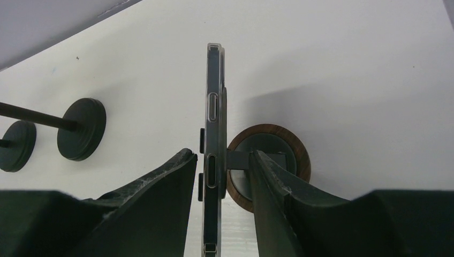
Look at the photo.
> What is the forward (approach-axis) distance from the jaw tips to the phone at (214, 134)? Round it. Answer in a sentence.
The fingertips would come level with the phone at (214, 134) after a forward move of 0.01 metres.
